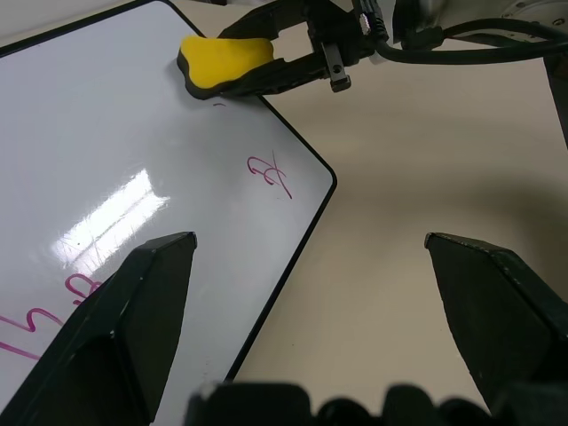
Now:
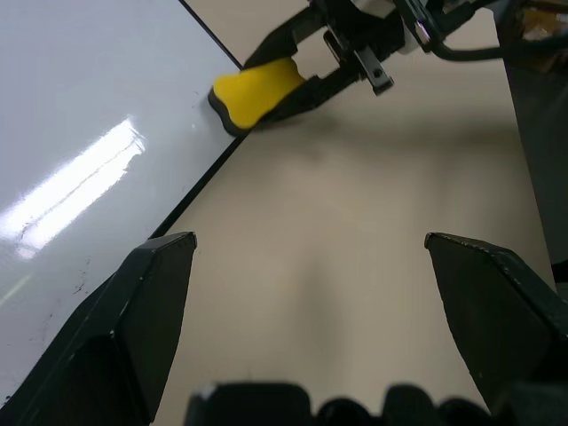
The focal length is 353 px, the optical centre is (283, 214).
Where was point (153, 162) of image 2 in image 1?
[244, 262]
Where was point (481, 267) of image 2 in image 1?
on the gripper
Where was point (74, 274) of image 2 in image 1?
[190, 380]
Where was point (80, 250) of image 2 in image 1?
[193, 356]
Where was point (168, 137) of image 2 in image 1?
[254, 234]
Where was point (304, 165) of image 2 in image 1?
[373, 249]
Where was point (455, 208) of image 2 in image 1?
hidden
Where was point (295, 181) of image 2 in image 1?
[365, 268]
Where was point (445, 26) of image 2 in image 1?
moved
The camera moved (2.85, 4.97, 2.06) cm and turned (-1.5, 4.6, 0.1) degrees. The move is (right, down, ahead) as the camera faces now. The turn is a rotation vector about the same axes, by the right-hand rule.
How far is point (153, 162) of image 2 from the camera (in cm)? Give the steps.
Match in image 1: (244, 262)
Lens distortion: small
Corrected for the turn = (244, 262) rotated by (1.5, -4.6, -0.1) degrees = (215, 253)
Parallax in y = 253 - 162 = 91 px
Pixels from centre = 253 - 214 = 39 px
Depth = (focal length · move down - pixels from centre · move ahead) / parallax = (353 · 4.97 - 39 · 2.06) / 91 = (1754.41 - 80.34) / 91 = 1674.07 / 91 = 18.4 cm
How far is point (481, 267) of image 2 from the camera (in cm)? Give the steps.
Match in image 1: it moves with the camera, so can't triangulate
Depth ≈ 7.6 cm
